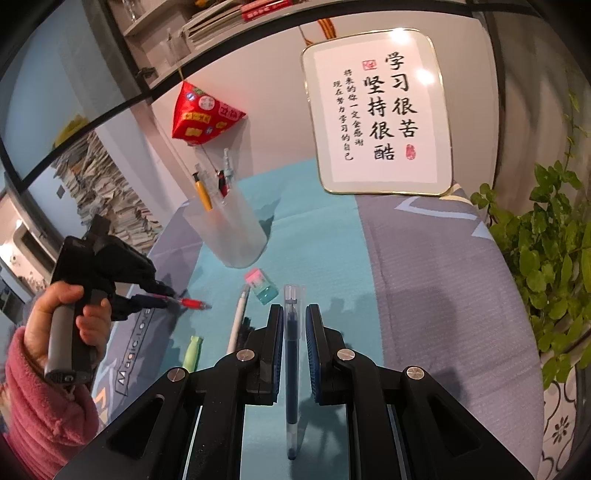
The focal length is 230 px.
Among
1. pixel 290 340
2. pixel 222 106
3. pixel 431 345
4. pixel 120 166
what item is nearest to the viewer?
pixel 290 340

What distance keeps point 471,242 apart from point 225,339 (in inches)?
11.26

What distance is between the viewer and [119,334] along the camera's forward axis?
0.287m

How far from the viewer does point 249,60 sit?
424 millimetres

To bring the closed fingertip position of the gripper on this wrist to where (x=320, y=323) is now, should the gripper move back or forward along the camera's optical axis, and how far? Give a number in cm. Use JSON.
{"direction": "back", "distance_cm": 2.8}

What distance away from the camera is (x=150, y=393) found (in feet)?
0.175

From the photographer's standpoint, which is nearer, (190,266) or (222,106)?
(190,266)

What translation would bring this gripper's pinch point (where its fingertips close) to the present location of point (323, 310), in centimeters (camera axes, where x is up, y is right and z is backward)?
(-1.9, 2.7, -8.2)

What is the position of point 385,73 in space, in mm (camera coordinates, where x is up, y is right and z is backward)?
(231, 119, -209)

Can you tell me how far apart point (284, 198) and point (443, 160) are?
251 mm

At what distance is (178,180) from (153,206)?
191mm

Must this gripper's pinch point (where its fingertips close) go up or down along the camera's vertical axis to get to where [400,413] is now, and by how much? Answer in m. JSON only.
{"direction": "down", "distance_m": 0.019}

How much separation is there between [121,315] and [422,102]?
482mm

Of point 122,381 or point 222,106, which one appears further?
point 222,106

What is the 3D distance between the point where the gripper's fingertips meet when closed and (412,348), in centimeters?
10.7

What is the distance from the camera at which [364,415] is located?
49mm

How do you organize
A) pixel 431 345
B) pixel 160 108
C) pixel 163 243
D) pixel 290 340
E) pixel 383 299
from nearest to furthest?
pixel 290 340
pixel 431 345
pixel 383 299
pixel 163 243
pixel 160 108

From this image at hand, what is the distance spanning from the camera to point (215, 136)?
549 millimetres

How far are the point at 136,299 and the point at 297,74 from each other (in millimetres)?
596

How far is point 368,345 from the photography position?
0.172 m

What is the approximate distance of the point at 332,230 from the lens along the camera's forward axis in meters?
0.279

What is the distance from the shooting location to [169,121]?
0.563m

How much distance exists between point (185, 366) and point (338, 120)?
0.361 metres

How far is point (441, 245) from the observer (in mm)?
206

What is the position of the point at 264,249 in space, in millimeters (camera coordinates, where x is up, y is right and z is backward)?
(4, -39, -302)

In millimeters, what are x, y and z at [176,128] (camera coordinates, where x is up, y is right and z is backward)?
(293, -278, -431)

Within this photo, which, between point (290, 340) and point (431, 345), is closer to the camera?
point (290, 340)
